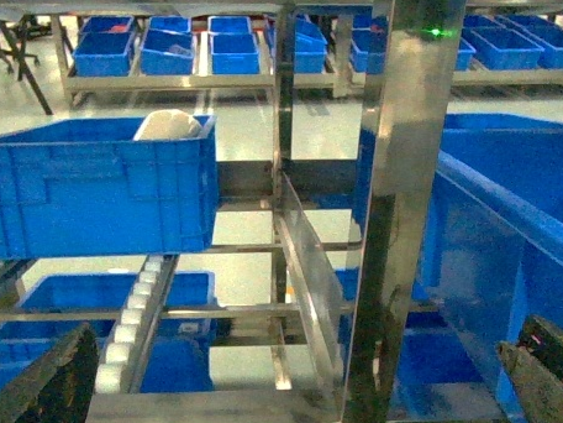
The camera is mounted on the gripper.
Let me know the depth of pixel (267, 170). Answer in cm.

Maybe 108.6 cm.

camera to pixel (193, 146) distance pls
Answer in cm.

Depth: 66.6 cm.

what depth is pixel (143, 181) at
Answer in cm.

The depth is 66.2 cm.

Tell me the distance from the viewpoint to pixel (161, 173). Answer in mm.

663 mm or so.

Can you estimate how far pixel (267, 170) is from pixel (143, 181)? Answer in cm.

Best guess: 45.3 cm.

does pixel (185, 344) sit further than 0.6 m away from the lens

yes

